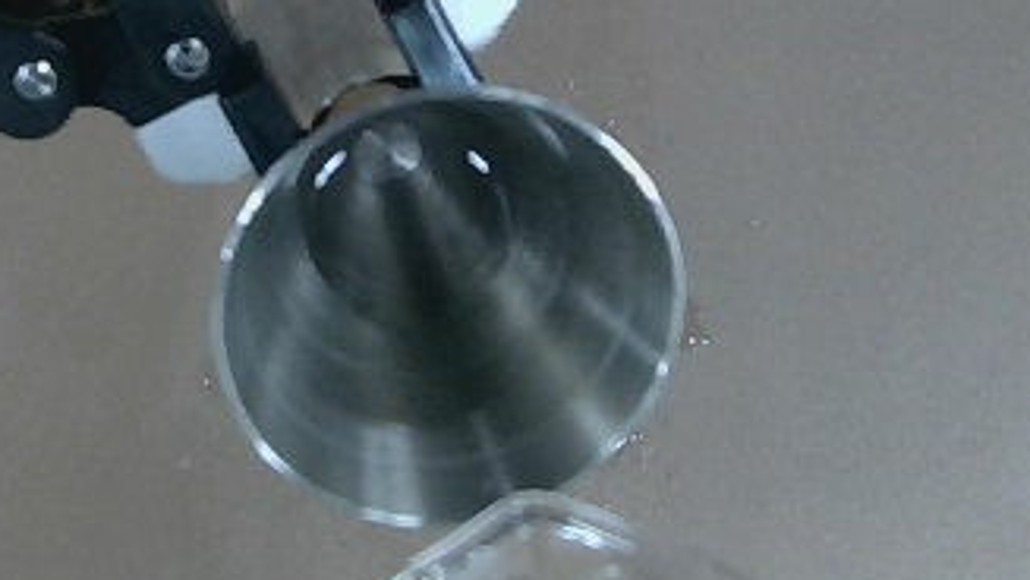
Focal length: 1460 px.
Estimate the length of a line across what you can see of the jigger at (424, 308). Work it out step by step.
True span ≈ 4.8 cm
Opposite edges: (221, 377), (672, 226)
Apparent span = √((672 − 221)² + (377 − 226)²) = 476 px
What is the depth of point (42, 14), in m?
0.191
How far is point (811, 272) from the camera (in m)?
0.396
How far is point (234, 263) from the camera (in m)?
0.145
